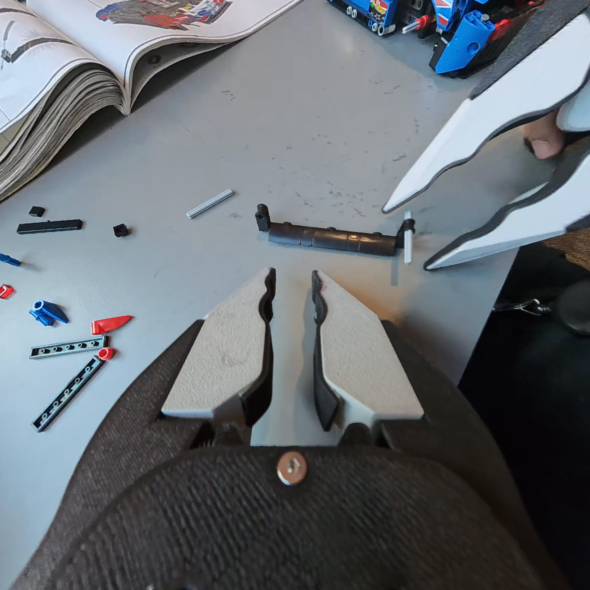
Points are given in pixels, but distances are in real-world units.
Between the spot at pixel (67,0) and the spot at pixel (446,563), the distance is 458 millimeters.
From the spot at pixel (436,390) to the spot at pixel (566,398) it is 123 millimeters.
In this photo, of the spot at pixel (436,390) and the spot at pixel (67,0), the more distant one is the spot at pixel (67,0).
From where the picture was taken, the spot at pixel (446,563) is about 39 millimeters away.
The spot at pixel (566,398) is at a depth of 130 millimeters.
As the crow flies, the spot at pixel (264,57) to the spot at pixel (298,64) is 38 millimeters.
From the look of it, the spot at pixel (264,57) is 253 millimeters from the camera.
